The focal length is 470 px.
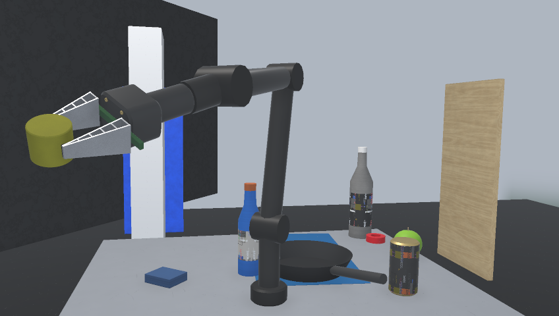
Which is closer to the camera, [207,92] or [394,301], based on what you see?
[207,92]

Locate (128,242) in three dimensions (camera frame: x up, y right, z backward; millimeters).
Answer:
(-264, -470, -1454)

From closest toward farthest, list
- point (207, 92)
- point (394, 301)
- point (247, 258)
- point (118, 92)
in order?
point (118, 92)
point (207, 92)
point (394, 301)
point (247, 258)

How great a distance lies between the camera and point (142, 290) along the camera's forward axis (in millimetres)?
1066

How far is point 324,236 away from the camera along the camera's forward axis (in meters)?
1.56

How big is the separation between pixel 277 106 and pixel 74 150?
1.780ft

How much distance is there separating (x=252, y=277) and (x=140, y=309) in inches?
11.58

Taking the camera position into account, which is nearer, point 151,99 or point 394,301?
point 151,99

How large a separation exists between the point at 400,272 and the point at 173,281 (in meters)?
0.52

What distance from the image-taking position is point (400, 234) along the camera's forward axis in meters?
1.34

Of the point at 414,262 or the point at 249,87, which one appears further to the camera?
the point at 414,262

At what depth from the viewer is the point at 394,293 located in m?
1.07

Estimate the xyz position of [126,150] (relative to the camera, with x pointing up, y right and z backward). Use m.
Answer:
(0.009, -0.184, -0.560)

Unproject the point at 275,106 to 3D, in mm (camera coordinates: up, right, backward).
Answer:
(112, -8, -1005)

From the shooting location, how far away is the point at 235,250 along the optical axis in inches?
54.60

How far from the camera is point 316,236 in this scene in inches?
61.13

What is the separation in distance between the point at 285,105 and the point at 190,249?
0.62 metres

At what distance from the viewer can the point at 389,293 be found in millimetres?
1067

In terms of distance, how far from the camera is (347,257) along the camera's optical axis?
1229 mm

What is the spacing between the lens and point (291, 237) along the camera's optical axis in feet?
5.03

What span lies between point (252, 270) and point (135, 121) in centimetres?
69.7

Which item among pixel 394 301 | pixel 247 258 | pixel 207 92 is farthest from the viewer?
pixel 247 258

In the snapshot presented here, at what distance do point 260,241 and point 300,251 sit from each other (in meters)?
0.35
